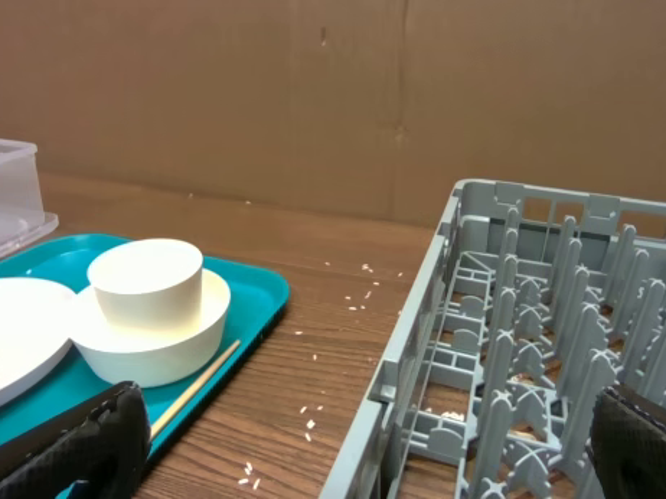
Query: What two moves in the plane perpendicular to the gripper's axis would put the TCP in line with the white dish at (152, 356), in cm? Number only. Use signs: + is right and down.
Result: (-14.9, 13.5)
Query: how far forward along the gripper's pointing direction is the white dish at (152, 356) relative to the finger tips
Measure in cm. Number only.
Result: 18.3
